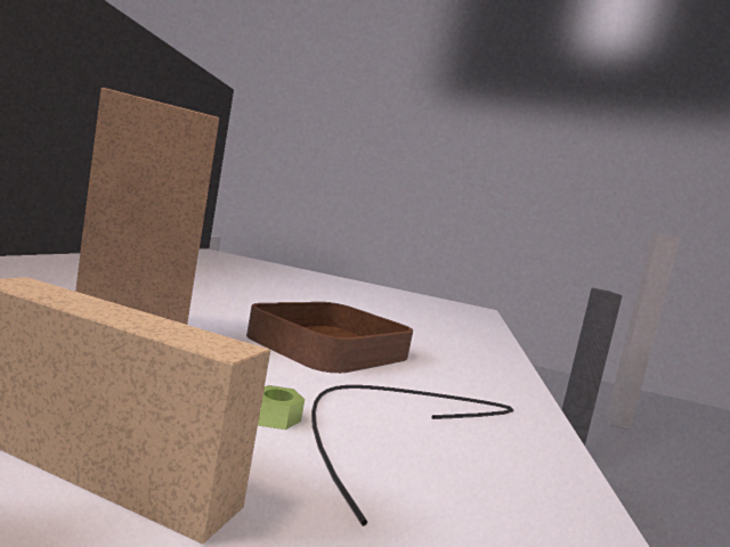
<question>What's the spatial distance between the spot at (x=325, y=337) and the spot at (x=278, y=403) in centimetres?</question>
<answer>About 16.2 cm.</answer>
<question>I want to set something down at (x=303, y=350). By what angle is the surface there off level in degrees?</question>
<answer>About 90 deg.</answer>
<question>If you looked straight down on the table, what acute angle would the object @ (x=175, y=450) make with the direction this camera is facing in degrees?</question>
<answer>About 72 deg.</answer>
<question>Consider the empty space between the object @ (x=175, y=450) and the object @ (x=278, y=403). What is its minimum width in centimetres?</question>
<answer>About 9.5 cm.</answer>
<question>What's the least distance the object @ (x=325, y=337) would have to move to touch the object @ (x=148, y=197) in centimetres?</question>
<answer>About 8.1 cm.</answer>
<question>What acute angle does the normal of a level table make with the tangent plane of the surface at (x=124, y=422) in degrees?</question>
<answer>About 0 deg.</answer>
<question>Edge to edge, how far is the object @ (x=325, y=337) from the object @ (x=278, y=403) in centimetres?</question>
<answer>About 12.2 cm.</answer>
